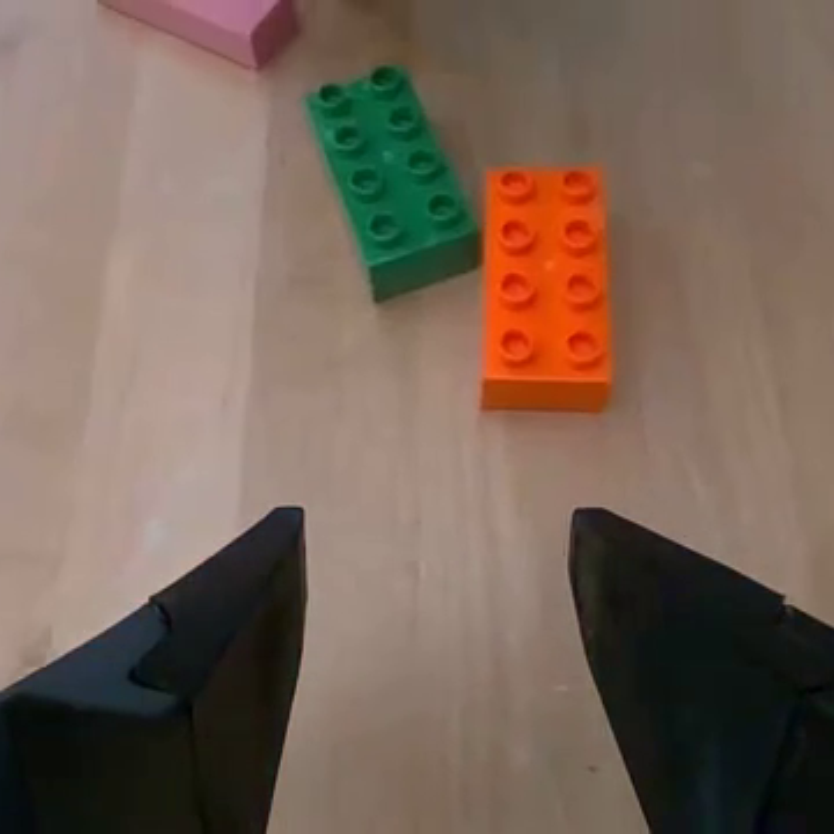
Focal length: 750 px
Q: Say right or left: which way should the orange block near (550, 283) move to be centred horizontally in this photo?
A: left
Q: Moving the orange block near (550, 283) toward the green block near (392, 179): is that a move to the left or to the right in this view?
A: left
Q: Would the gripper, opening to 1 centimeter, be wide enough for the orange block near (550, 283)? Yes or no?
A: no
Q: Is the width of the green block near (392, 179) greater than 5 centimeters? Yes or no?
A: no
